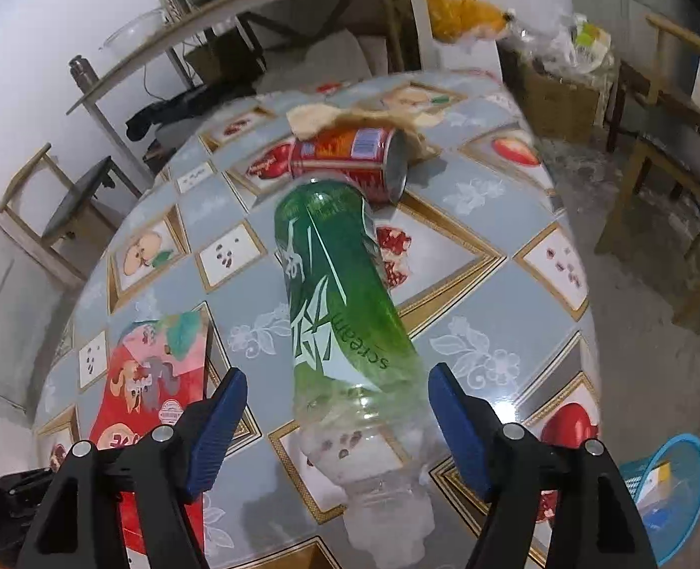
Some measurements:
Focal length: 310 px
Operator: Need to know how much deeper the spot at 474,58 is than the green plastic bottle @ 344,315. Reply in plain English.
Robot: Estimated 89.2 cm.
Operator: how far away is the spot at 268,447 from the camera in this shot
Reply in plain English.
Robot: I'd estimate 17.1 cm.
Operator: Which of the spot at 110,365 and the spot at 393,342 is the camera farther from? Reply in plain English.
Robot: The spot at 110,365 is further away.
Operator: Where along the depth axis is the spot at 520,167, counting from the camera? Reply in plain English.
Robot: I'd estimate 25.3 cm.
Operator: Find the distance between the red can @ 348,155 and the camera. Reply in plain English.
Robot: 22.6 cm from the camera.
